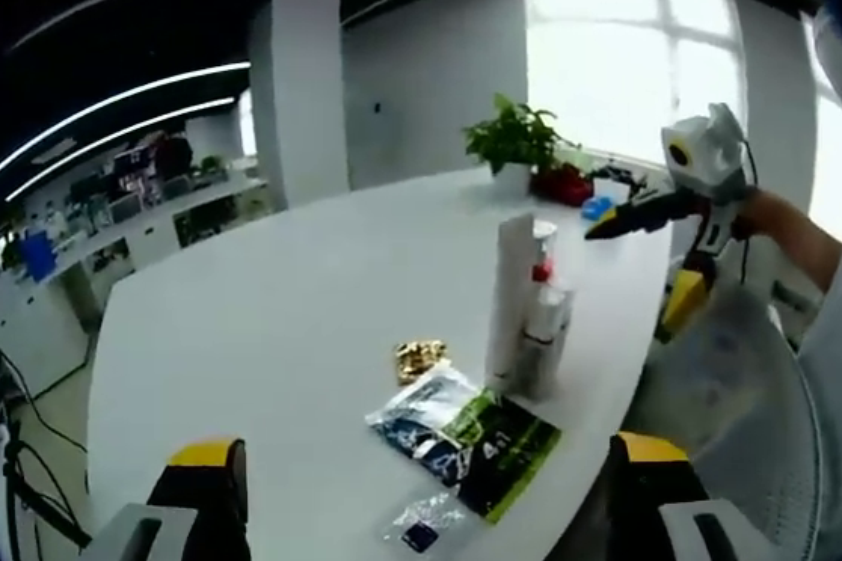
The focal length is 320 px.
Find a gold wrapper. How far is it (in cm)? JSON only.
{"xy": [418, 358], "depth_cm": 37.6}
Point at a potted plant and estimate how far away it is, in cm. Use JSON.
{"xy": [513, 131], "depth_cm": 96.9}
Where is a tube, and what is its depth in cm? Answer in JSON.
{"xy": [512, 296], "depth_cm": 25.5}
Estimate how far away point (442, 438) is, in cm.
27.7
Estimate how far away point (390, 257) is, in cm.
64.7
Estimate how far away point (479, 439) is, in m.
0.272
